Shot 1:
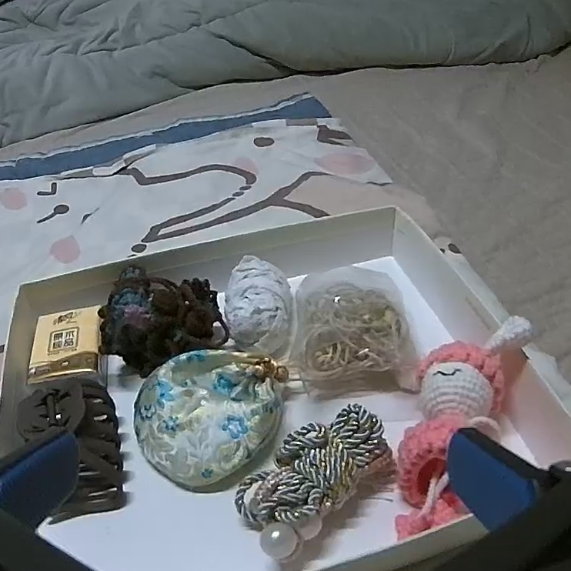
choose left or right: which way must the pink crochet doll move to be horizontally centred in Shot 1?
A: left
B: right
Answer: A
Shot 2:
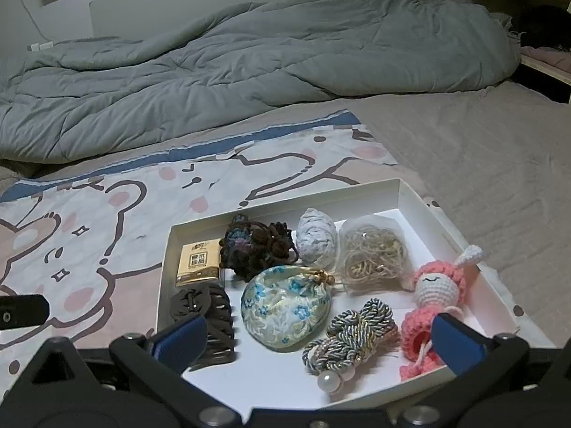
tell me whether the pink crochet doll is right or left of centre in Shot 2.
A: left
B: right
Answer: B
